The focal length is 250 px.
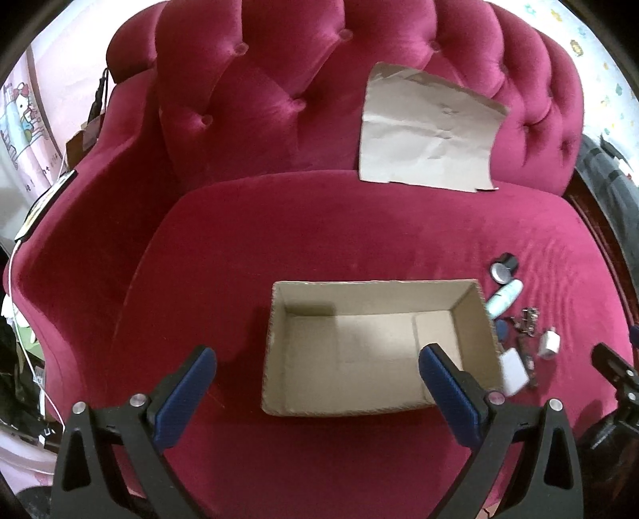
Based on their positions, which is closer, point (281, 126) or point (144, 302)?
point (144, 302)

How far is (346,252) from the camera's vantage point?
33.4cm

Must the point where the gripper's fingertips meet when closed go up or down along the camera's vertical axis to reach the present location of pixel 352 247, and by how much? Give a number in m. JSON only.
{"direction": "up", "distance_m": 0.076}

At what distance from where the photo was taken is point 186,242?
0.366m

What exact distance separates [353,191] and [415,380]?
1.028 feet

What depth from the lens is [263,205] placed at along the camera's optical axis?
0.401 metres

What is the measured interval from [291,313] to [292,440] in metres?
0.141

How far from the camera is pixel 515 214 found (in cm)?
36.4

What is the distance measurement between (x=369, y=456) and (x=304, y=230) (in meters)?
0.306

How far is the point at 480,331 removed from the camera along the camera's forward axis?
0.209 m

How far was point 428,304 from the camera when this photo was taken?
0.850 feet

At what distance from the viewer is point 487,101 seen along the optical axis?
29.0 centimetres

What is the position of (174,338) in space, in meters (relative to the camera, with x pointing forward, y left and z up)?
(0.274, 0.180, -0.079)

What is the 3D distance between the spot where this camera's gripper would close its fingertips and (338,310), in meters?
0.140

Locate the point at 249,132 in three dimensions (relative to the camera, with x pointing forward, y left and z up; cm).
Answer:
(40.5, 12.5, 27.8)

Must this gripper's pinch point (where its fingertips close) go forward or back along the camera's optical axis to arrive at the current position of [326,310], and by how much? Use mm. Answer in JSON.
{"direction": "forward", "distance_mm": 136}

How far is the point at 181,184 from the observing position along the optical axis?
0.467m

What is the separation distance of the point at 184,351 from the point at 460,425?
29.4 cm

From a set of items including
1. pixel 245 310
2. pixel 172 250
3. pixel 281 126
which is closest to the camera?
pixel 245 310

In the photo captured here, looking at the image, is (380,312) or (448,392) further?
(380,312)

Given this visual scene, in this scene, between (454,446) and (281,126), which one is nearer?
(454,446)

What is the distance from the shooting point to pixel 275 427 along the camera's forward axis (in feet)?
0.713

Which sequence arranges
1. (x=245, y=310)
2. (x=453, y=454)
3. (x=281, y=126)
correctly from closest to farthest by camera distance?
(x=453, y=454)
(x=245, y=310)
(x=281, y=126)

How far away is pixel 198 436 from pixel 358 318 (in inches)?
9.09

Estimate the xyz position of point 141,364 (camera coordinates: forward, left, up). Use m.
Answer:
(0.254, 0.230, -0.117)

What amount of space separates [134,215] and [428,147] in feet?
1.845

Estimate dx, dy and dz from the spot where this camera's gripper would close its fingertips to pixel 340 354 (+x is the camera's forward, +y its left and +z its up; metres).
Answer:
(0.126, -0.028, -0.049)
